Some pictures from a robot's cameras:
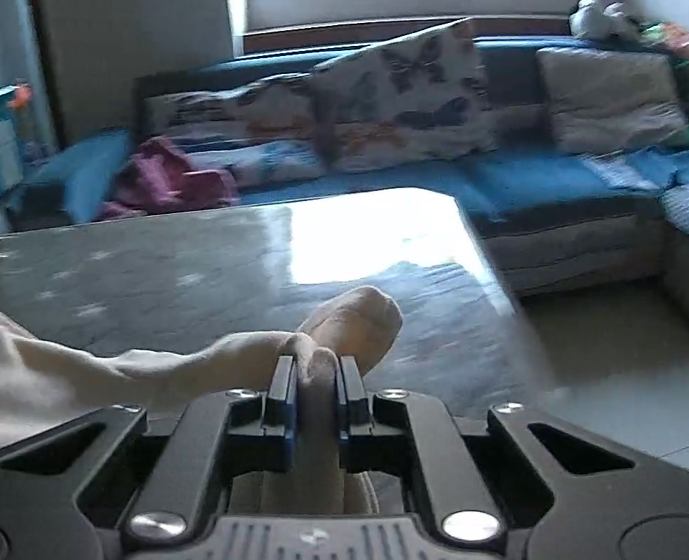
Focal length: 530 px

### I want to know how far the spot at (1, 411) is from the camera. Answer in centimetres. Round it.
22

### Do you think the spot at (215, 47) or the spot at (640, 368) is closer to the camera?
spot at (640, 368)

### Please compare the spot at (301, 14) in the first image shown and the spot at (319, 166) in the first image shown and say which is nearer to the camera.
spot at (319, 166) in the first image shown

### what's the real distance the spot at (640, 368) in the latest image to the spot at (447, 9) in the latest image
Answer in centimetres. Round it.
195

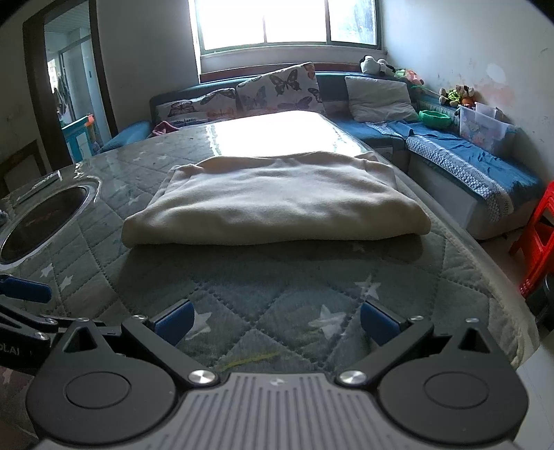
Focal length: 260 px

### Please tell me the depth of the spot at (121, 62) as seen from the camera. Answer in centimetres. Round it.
138

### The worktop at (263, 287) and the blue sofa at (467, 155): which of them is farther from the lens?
blue sofa

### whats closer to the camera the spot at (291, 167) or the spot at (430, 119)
spot at (291, 167)

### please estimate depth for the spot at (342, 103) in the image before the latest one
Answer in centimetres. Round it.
179

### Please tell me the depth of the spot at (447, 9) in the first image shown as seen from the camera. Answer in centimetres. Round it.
238

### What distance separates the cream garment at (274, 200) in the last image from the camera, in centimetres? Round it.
23

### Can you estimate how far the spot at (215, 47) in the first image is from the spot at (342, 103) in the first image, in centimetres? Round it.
56

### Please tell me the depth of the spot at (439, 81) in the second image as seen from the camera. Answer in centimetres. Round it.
166

